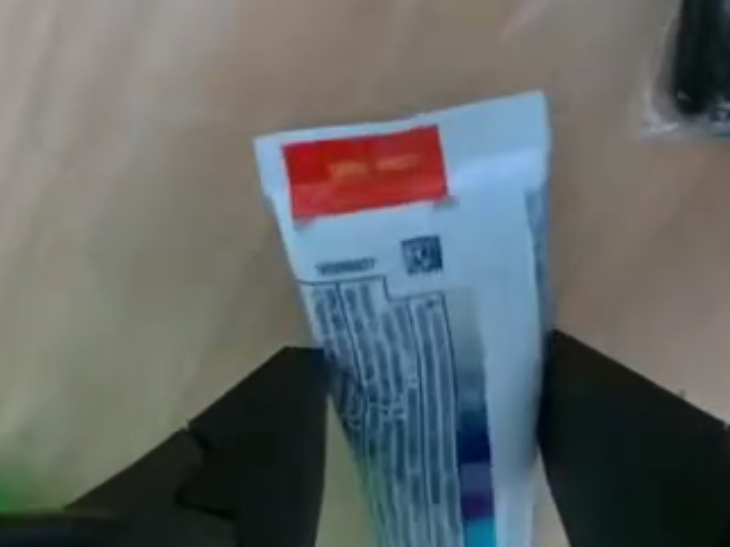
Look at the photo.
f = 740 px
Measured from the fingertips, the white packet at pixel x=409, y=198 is 1.3 in away.
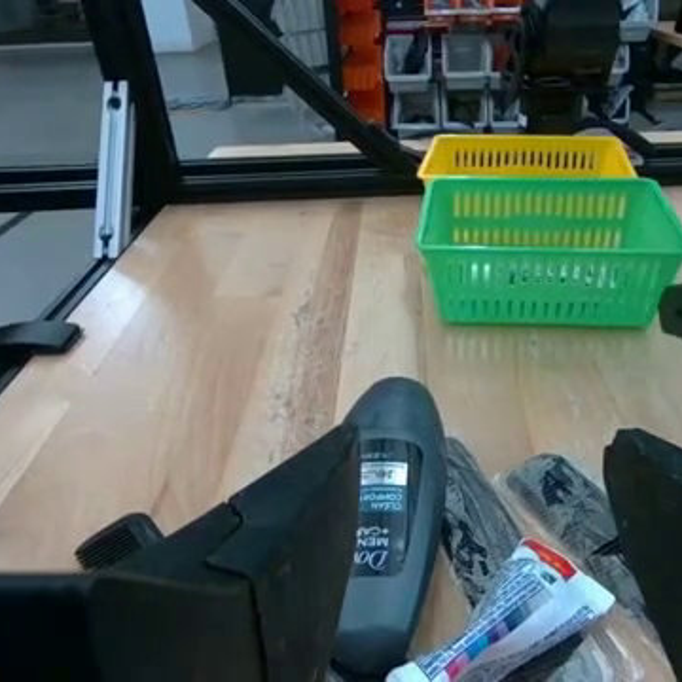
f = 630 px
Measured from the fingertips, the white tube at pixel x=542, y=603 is 4.3 in away.
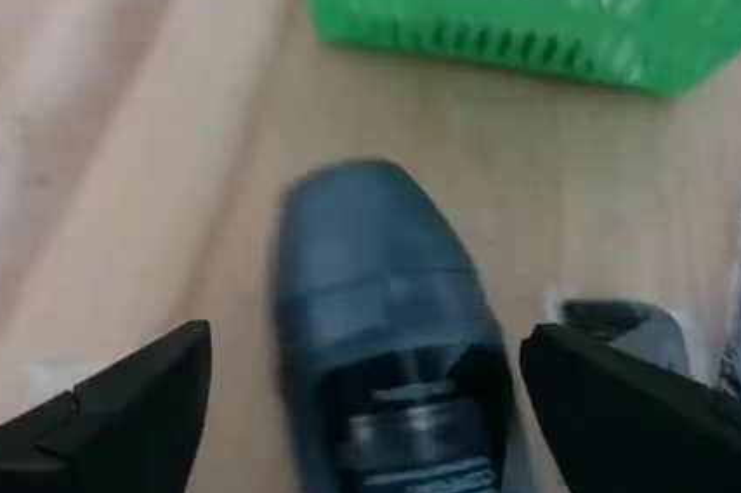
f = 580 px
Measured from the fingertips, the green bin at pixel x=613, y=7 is 4.9 in away.
